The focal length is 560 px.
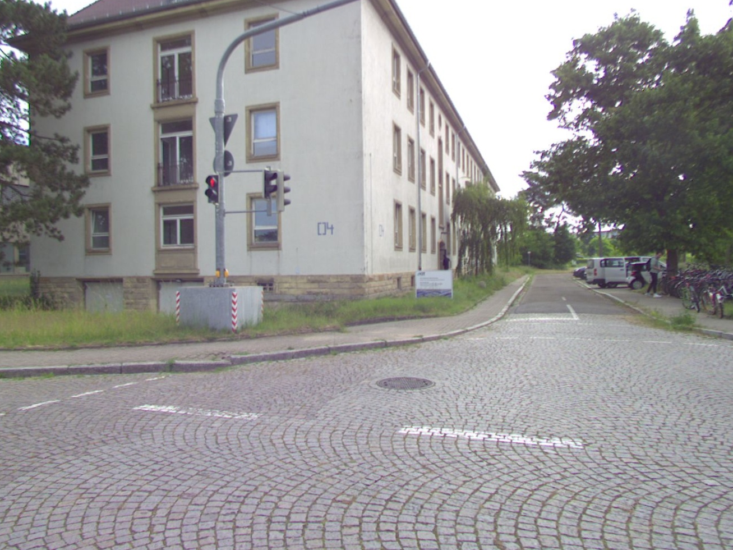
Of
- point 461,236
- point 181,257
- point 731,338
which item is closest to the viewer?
point 731,338

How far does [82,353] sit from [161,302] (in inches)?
581

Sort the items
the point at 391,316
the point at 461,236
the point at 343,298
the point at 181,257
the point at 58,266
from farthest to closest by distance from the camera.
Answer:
the point at 461,236, the point at 58,266, the point at 181,257, the point at 343,298, the point at 391,316

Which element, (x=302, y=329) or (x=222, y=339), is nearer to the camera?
(x=222, y=339)

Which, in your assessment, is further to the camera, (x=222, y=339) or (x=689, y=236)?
(x=689, y=236)

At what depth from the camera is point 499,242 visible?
37931mm

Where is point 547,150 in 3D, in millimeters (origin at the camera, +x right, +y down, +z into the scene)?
(8477, -5723, 26947)

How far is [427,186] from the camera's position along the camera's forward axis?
109ft

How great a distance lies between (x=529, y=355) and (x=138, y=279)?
19.1m

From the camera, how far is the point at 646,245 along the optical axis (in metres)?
26.6

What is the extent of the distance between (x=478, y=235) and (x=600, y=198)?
14.9 metres

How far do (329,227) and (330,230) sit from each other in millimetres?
128

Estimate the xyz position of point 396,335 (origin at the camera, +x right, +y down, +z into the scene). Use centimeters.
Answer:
(62, 127, 1221)

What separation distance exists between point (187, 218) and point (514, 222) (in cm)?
2209

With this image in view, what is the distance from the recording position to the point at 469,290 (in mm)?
24802

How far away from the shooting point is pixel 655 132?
25.8 metres

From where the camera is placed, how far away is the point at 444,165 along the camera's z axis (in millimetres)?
39173

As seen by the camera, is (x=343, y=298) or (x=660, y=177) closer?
(x=343, y=298)

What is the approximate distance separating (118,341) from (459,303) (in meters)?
12.1

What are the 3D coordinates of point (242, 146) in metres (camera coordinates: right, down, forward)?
(-5.00, -5.00, 22.03)

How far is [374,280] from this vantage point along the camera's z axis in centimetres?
2196

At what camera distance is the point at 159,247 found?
2358cm

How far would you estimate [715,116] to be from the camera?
2790cm
